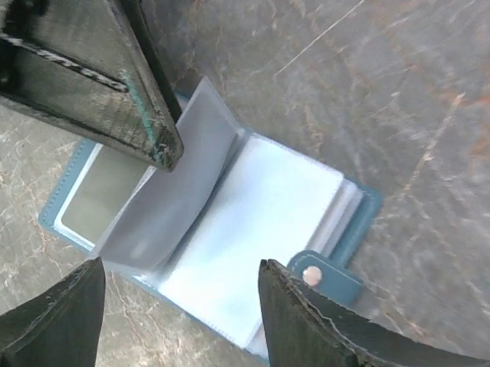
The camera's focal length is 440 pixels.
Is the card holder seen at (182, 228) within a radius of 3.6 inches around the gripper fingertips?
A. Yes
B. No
A. Yes
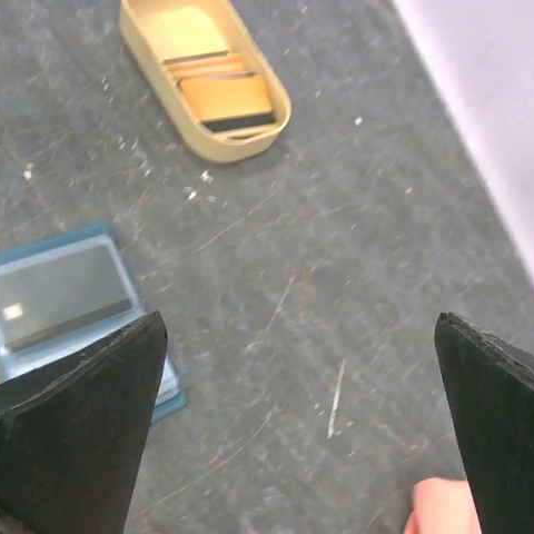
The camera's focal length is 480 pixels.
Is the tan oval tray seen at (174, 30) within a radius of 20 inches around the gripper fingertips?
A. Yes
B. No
A. Yes
